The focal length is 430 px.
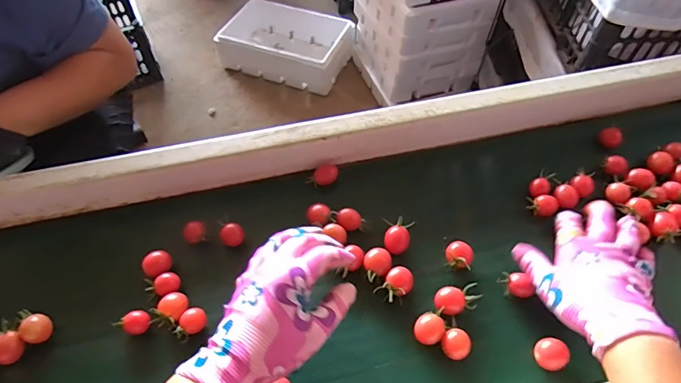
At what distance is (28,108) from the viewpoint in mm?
608

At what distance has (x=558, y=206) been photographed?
0.495m

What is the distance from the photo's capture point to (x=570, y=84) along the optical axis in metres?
0.562

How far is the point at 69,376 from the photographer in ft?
1.302

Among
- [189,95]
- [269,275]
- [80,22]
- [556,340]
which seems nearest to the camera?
[269,275]

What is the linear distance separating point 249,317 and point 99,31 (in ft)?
1.918

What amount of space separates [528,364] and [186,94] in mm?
1287

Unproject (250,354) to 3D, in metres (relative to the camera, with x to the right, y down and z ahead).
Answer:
(-0.064, 0.116, 0.304)

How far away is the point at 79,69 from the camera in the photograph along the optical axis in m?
0.635

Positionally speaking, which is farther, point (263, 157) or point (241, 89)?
point (241, 89)

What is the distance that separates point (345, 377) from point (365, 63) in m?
1.167

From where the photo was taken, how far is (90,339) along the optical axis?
0.418m

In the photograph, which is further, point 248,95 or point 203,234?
point 248,95

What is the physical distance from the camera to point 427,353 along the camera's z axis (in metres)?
0.417

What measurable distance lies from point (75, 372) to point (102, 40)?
50.6 centimetres

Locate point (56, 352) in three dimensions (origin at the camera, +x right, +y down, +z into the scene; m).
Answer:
(-0.276, 0.156, 0.410)

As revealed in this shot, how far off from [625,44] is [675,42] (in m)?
0.078

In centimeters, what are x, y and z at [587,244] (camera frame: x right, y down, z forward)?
(23.6, 5.1, 42.0)

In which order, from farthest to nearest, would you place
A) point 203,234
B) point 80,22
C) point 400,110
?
point 80,22 > point 400,110 > point 203,234

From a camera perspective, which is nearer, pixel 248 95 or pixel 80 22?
pixel 80 22

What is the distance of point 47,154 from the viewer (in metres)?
0.671

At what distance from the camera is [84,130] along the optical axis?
705mm

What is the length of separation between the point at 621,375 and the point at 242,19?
4.854 ft
